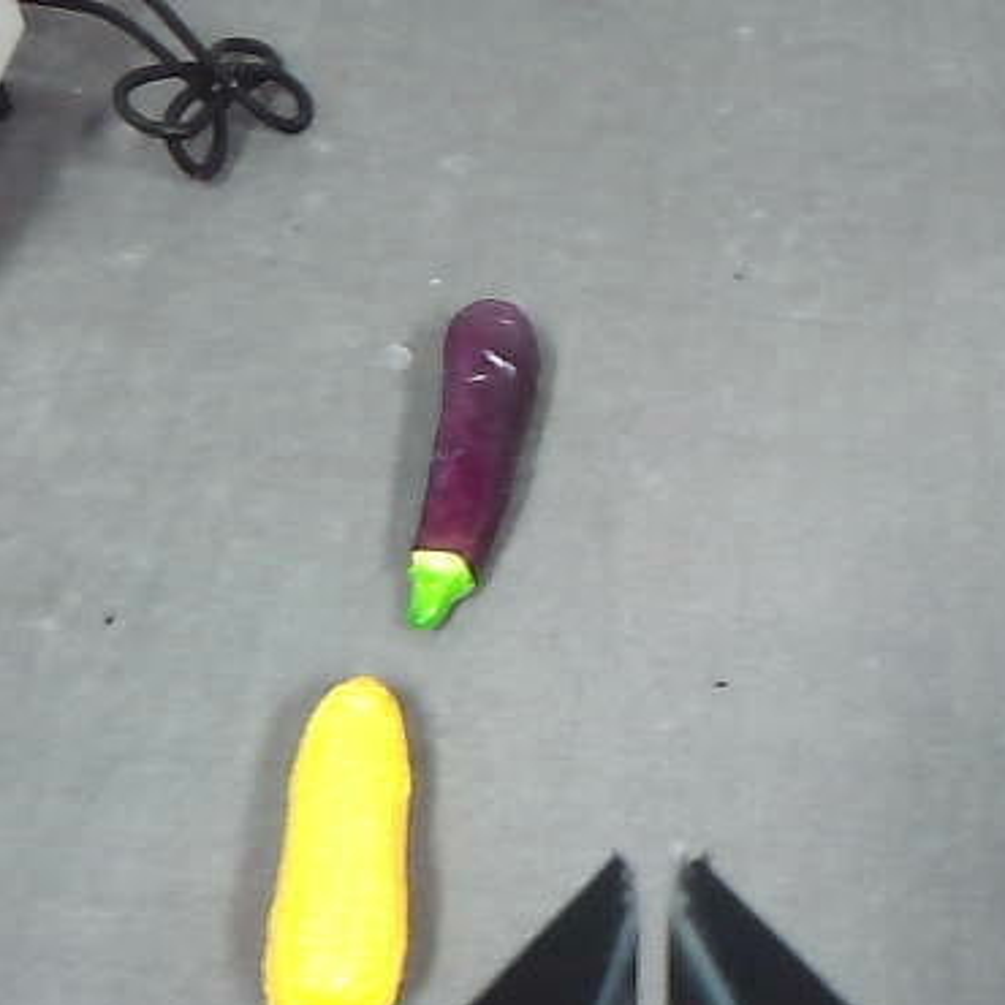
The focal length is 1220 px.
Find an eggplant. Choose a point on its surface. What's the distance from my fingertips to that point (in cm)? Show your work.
Where the fingertips would meet: at (667, 883), depth ≈ 13.4 cm
Eggplant: at (487, 351), depth ≈ 53.0 cm
Forward = object depth - fingertip depth = 53.0 - 13.4 = 39.6 cm
Right of the fingertips ≈ -7.8 cm
Down from the fingertips ≈ -15.4 cm
Distance = sqrt(forward^2 + right^2 + down^2) = sqrt(39.6^2 + (-7.8)^2 + (-15.4)^2) = 43.2 cm
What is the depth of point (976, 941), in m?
0.46
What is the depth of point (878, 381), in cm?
60.6
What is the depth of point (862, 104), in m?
0.72
